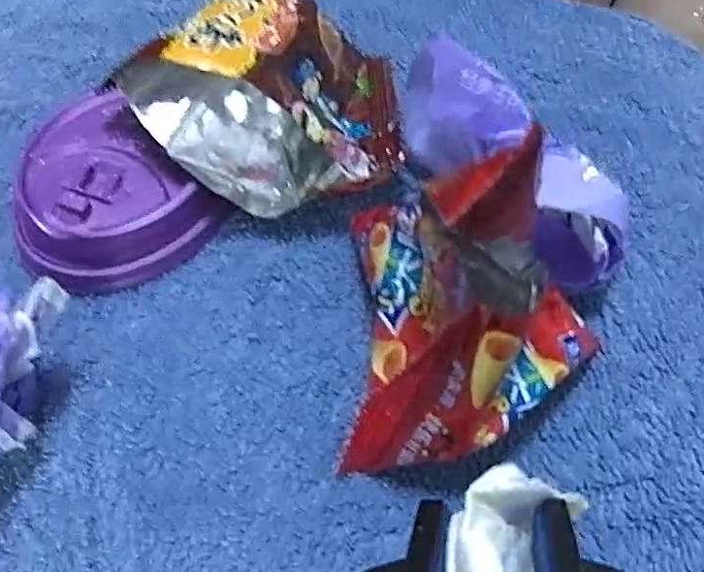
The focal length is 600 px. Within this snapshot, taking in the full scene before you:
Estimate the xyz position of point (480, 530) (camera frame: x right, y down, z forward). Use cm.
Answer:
(2.2, 4.5, 10.1)

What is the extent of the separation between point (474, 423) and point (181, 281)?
0.10 meters

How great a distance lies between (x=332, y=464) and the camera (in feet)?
0.50

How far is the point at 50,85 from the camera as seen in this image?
230mm

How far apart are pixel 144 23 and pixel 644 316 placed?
25.7cm

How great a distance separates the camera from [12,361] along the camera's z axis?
0.442 ft

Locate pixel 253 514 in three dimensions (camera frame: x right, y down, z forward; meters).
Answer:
(-0.027, 0.057, 0.144)

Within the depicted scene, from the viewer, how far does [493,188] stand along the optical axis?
0.11m

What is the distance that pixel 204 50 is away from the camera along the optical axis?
168 mm

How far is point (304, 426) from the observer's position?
15.9cm

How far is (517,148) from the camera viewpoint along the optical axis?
10.8 centimetres

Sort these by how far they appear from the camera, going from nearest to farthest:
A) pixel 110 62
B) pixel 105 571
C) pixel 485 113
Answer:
pixel 105 571 → pixel 485 113 → pixel 110 62

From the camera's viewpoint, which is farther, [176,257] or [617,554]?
[176,257]

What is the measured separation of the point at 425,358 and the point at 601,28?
265 millimetres

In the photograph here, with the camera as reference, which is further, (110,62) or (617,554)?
(110,62)

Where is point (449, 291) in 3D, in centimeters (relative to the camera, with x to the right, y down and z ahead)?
(2.2, 0.1, 13.4)

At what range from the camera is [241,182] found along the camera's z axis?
0.586 ft

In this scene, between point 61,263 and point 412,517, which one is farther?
point 61,263

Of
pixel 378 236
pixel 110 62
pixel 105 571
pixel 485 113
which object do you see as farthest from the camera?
pixel 110 62

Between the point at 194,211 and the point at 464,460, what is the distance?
0.360 ft

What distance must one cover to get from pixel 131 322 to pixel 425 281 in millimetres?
89

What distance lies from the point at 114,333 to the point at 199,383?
0.106 feet

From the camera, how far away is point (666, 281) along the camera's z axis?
0.655 ft
